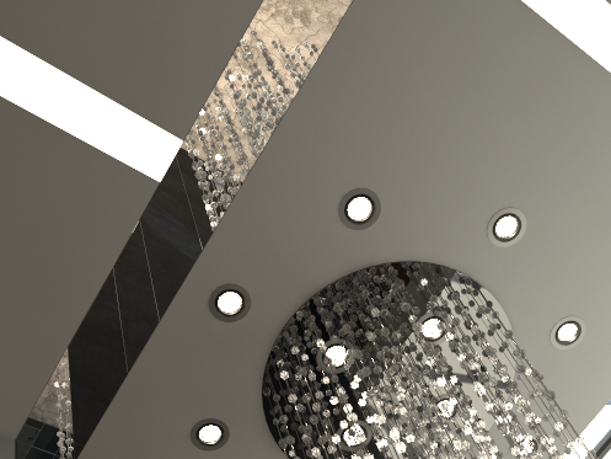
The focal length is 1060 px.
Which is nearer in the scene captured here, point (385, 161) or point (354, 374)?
point (385, 161)

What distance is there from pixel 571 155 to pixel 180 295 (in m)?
1.86

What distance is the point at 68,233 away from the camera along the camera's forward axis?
4.65 m

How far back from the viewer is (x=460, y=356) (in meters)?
4.84

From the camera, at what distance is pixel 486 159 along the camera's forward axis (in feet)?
16.0

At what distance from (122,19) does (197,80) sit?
347 mm

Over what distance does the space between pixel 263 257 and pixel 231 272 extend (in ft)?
0.51

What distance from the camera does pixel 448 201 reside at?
4930mm

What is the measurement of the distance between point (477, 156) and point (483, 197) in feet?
0.64

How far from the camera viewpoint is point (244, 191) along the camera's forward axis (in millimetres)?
4729

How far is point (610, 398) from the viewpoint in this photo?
559 cm

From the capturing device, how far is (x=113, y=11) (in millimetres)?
4357

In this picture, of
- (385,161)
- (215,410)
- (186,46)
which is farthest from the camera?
(215,410)

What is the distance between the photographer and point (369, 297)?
16.5 feet

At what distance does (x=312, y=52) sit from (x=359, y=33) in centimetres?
20

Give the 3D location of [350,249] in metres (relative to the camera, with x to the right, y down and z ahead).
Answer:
(0.20, 0.09, 4.93)

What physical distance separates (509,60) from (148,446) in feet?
7.86

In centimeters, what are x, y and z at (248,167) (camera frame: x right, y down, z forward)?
(-23, -24, 469)

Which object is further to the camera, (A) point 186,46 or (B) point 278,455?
(B) point 278,455

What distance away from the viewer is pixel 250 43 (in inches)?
177

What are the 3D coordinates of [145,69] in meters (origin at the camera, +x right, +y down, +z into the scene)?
(-0.60, -0.58, 4.46)

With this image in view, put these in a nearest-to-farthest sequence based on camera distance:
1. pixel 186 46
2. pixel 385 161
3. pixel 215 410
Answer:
pixel 186 46 → pixel 385 161 → pixel 215 410

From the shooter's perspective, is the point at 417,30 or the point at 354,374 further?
the point at 354,374
